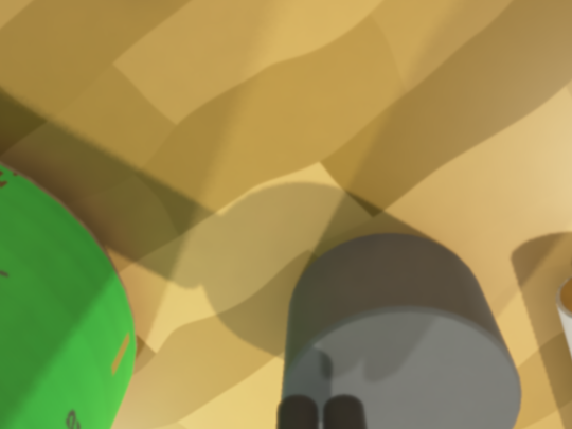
[request] I'd like the distance from the camera to the cylinder @ (404, 351).
[reply] ~7.9 cm
[request] Tell me the distance from the viewpoint to point (411, 158).
[reply] ~9.1 cm
[request] Of the two, point (208, 297) and point (531, 54), which is closest to the camera?
[reply] Point (531, 54)
[request] How far from the camera would you say point (138, 335) is?
[reply] ~10.7 cm
